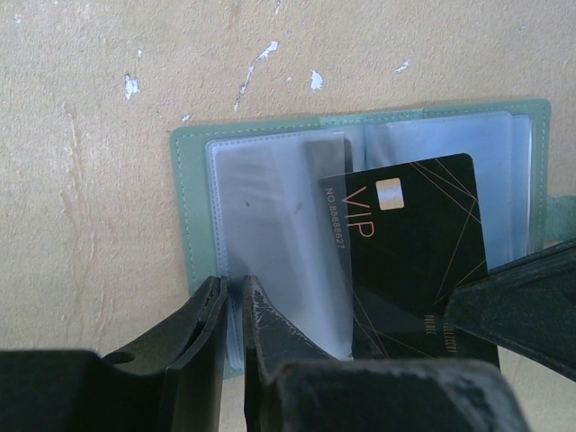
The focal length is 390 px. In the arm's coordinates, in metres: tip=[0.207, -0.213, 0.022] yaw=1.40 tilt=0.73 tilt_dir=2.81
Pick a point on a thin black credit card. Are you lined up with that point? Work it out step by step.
Thin black credit card: pixel (416, 243)
Spot straight below the gripper: (231, 277)
Offset right in the image ≈ 0.065 m
Offset up in the image ≈ 0.018 m
Image right, in the arm's axes = (cos(yaw), sin(yaw)) = (cos(1.40), sin(1.40)) = (0.170, 0.985)
Image up, in the arm's axes = (-sin(yaw), cos(yaw)) = (-0.985, 0.170)
Move = offset right · image right + offset up · image up = 0.065 · (0.170, 0.985) + 0.018 · (-0.985, 0.170) = (-0.007, 0.067) m
Goal = tip + move = (0.207, -0.213) + (-0.007, 0.067) = (0.200, -0.146) m
Distance to move = √((-0.007)² + 0.067²) = 0.067 m
Lined up (within 0.02 m)? 0.067 ≥ 0.02, so no
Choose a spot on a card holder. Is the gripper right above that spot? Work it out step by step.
Card holder: pixel (272, 225)
Spot straight below the gripper: (231, 277)
Offset right in the image ≈ 0.015 m
Offset up in the image ≈ 0.023 m
Image right, in the arm's axes = (cos(yaw), sin(yaw)) = (cos(1.40), sin(1.40)) = (0.170, 0.985)
Image up, in the arm's axes = (-sin(yaw), cos(yaw)) = (-0.985, 0.170)
Move = offset right · image right + offset up · image up = 0.015 · (0.170, 0.985) + 0.023 · (-0.985, 0.170) = (-0.020, 0.019) m
Goal = tip + move = (0.207, -0.213) + (-0.020, 0.019) = (0.187, -0.194) m
Distance to move = √((-0.020)² + 0.019²) = 0.028 m
Lined up (within 0.02 m)? 0.028 ≥ 0.02, so no
